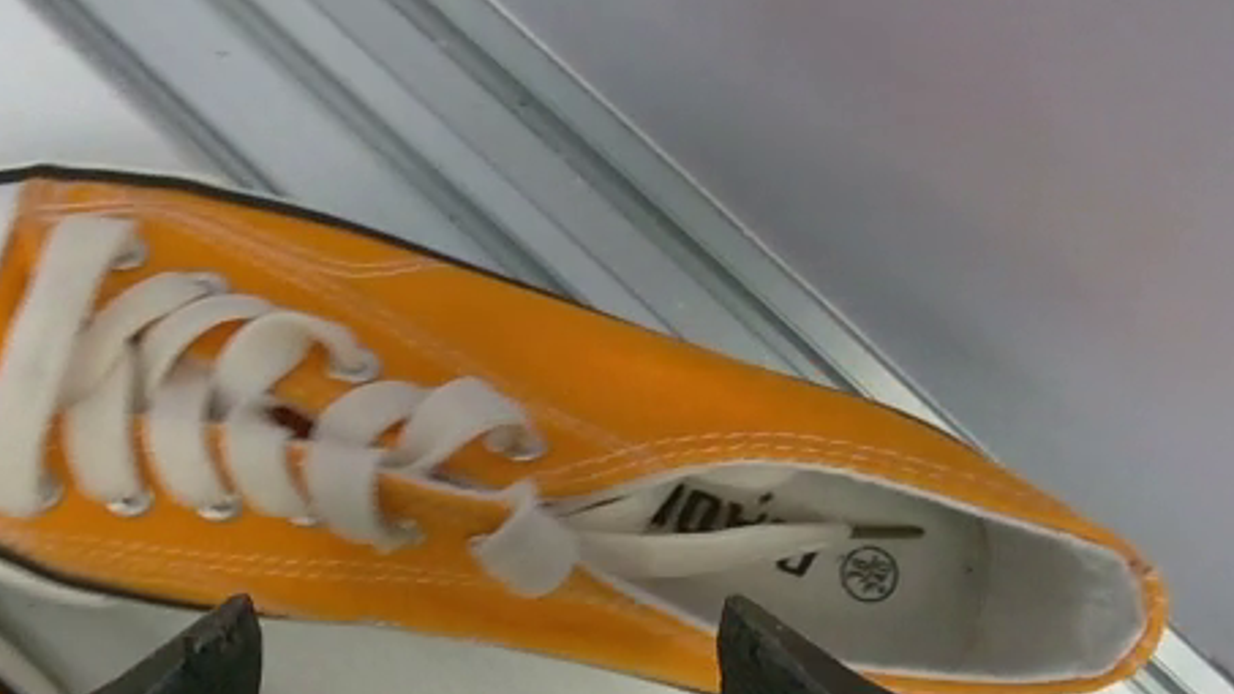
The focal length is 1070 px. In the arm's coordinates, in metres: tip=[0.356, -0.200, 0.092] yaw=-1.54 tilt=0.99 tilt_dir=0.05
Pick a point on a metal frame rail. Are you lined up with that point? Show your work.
Metal frame rail: pixel (723, 284)
Going straight down, the gripper lands at: (491, 622)
Gap right in the picture ≈ 0.050 m
Gap up in the picture ≈ 0.074 m
Picture right, in the arm's axes = (cos(yaw), sin(yaw)) = (cos(-1.54), sin(-1.54)) = (0.031, -1.000)
Picture up, in the arm's axes = (-sin(yaw), cos(yaw)) = (1.000, 0.031)
Move = gap right × picture right + gap up × picture up = 0.050 × (0.031, -1.000) + 0.074 × (1.000, 0.031) = (0.076, -0.048) m
New position = tip + move = (0.356, -0.200) + (0.076, -0.048) = (0.432, -0.248) m
Distance to move = √(0.076² + (-0.048)²) = 0.090 m
Lined up (within 0.02 m)? 0.090 ≥ 0.02, so no
